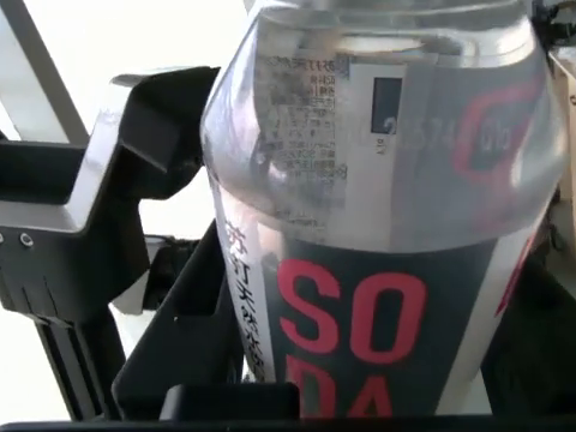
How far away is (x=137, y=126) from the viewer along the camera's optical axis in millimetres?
144

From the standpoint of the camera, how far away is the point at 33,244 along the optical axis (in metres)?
0.220

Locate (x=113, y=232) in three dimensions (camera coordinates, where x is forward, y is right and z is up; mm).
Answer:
(218, -94, -9)

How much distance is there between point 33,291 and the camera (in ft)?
0.776

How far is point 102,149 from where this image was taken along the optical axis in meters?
0.169

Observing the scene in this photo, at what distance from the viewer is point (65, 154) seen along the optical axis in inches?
7.93

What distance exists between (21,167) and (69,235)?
0.055 meters

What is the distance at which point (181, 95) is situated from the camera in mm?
149

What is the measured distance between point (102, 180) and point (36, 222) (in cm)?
5.1

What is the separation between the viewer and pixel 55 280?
22.8 centimetres

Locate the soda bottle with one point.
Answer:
(376, 144)

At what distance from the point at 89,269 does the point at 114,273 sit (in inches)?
0.52

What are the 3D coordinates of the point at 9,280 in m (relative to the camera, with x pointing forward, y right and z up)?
(0.238, -0.163, -0.038)

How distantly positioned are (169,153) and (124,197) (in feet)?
0.244

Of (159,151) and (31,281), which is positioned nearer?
(159,151)

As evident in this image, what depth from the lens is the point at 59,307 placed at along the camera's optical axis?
0.783ft

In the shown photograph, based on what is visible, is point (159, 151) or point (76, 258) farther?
point (76, 258)
